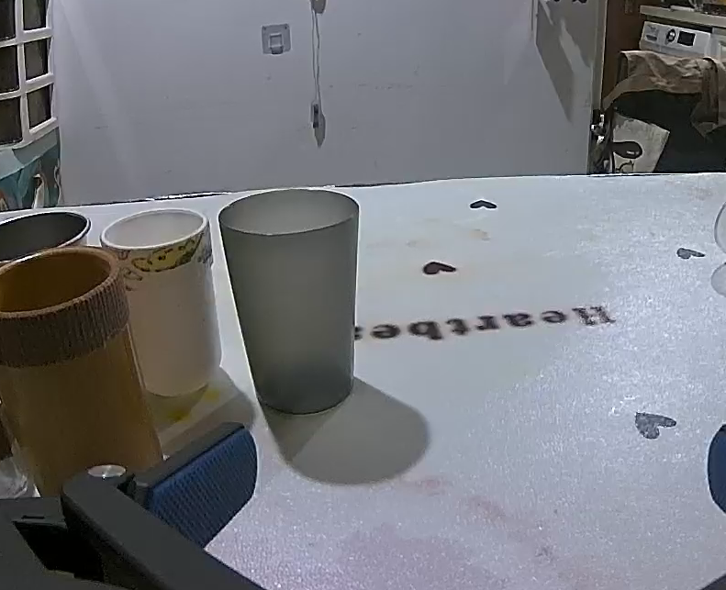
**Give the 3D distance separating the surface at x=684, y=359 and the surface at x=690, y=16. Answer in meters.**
It's about 2.891 m.

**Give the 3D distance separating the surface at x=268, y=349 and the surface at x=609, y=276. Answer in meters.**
It's about 0.306 m.

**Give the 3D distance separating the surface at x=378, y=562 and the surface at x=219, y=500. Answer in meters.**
It's about 0.177 m.

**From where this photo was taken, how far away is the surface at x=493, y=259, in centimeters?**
58.4 cm.

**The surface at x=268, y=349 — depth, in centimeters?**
Roughly 37.6 cm.

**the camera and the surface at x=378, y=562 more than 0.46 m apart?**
Nope

